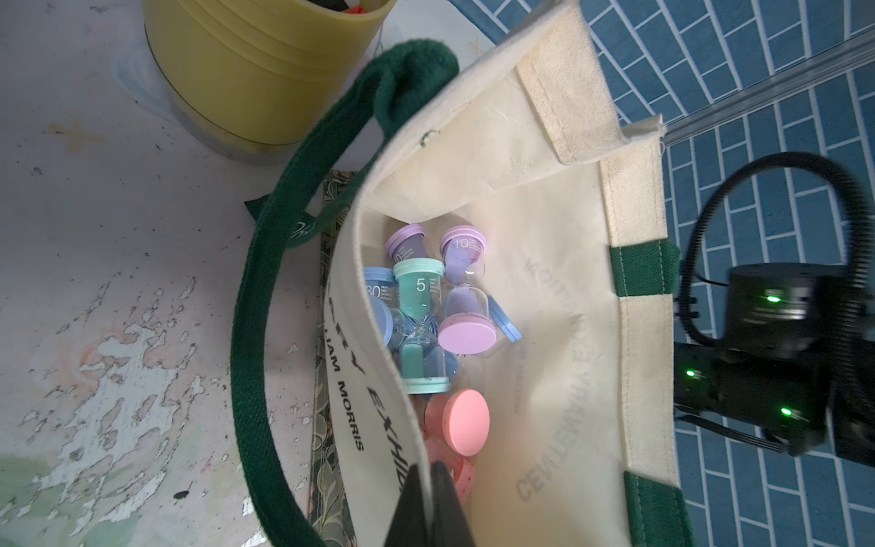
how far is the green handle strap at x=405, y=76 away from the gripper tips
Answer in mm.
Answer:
Roughly 108mm.
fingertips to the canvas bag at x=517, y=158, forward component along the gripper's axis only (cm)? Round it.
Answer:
I'd say 12cm.
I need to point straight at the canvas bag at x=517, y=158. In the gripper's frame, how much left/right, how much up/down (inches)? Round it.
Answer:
You'd move 2in to the right and 3in up.
